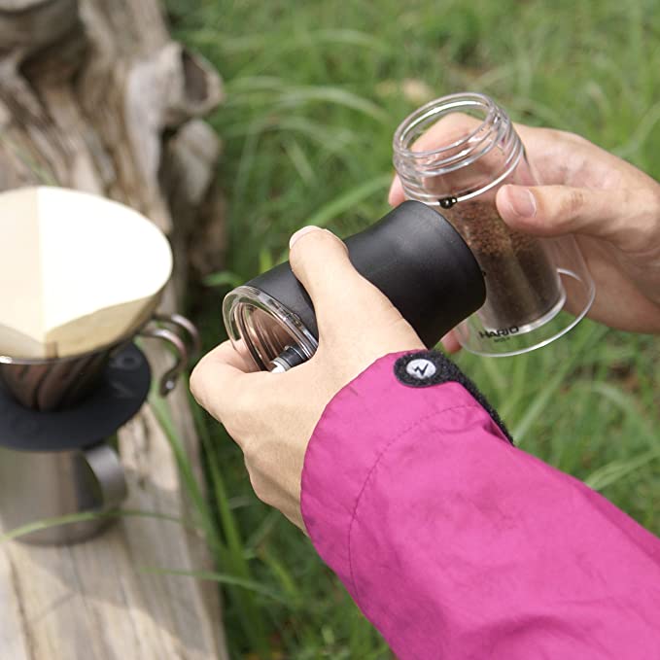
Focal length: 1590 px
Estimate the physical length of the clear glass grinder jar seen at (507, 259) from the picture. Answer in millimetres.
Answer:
110 millimetres.
